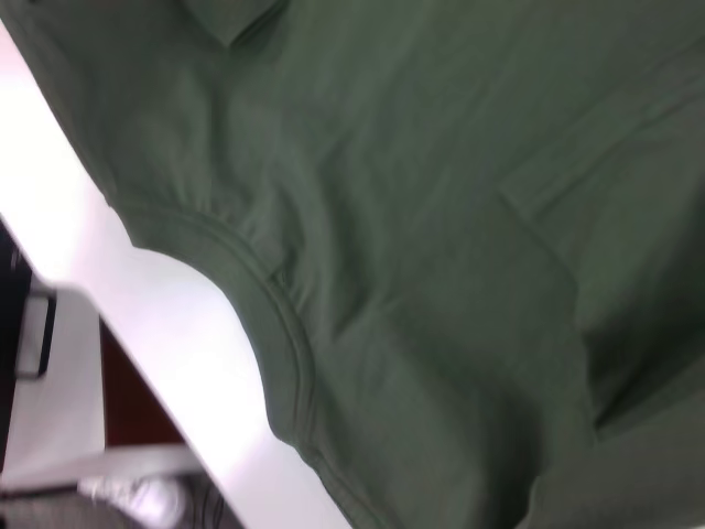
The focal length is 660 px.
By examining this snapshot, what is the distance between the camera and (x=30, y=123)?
48.0cm

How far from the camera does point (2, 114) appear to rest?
0.505 meters

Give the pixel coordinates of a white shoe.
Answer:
[148, 500]
